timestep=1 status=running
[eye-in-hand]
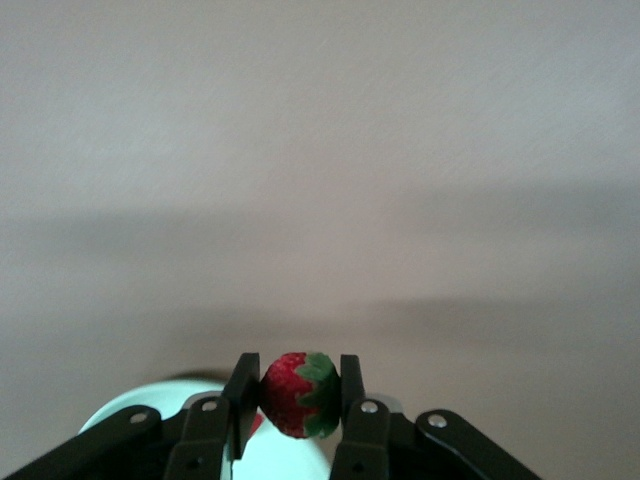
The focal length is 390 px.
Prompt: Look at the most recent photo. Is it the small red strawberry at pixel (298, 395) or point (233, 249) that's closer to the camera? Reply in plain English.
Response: I'd say the small red strawberry at pixel (298, 395).

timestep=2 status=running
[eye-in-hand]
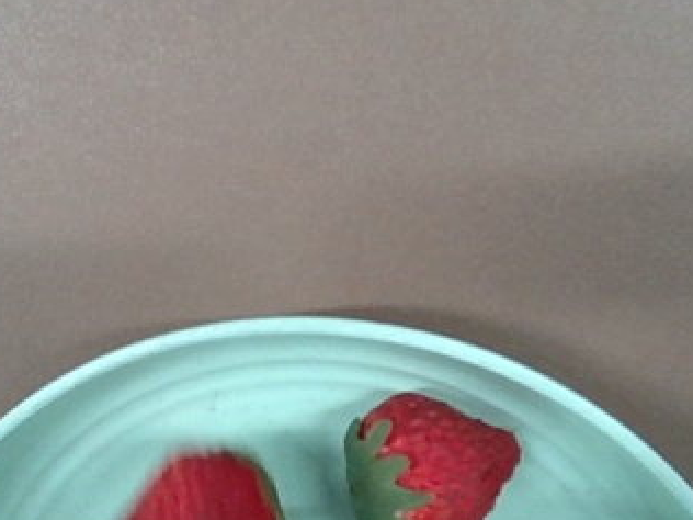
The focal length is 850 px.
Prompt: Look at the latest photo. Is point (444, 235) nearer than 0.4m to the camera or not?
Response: Yes

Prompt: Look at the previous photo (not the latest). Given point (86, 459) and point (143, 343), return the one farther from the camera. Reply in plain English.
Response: Point (143, 343) is the more distant one.

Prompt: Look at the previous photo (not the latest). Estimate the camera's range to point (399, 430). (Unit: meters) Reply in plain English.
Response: I'd estimate 0.113m.

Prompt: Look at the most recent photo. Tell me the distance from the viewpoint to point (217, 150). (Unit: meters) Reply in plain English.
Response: It's 0.183m away.

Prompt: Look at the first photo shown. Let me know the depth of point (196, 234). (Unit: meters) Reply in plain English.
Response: 0.256m.

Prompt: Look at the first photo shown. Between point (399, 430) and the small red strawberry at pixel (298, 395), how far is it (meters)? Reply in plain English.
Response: The distance is about 0.038m.

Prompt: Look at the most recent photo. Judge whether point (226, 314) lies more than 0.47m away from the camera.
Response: No

